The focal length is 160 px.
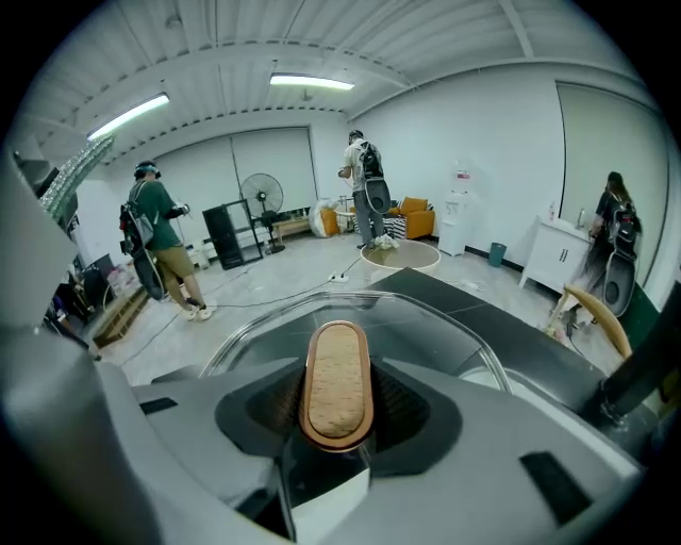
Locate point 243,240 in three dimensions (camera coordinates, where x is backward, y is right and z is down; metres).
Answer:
(-2.474, -1.685, -0.652)

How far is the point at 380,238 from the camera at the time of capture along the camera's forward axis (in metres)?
1.274

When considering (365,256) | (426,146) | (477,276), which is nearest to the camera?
(365,256)

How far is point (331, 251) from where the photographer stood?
8.382 ft

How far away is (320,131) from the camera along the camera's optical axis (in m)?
2.862

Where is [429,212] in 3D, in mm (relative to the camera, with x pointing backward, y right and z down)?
(-2336, 1456, -1080)

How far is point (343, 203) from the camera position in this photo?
11.108 feet

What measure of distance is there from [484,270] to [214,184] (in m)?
4.834

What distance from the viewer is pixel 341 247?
2.695 m

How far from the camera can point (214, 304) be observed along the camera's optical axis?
5.167 ft

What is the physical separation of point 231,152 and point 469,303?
4.170m

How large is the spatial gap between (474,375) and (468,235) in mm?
2604

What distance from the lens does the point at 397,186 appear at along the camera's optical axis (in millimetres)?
2835

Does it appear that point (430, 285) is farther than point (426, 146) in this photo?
No

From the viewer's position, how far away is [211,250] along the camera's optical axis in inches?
104.87

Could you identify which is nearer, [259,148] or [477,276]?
[477,276]

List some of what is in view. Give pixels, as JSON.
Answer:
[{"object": "lid knob", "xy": [338, 382]}]

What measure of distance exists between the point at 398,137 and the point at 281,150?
2.423 m
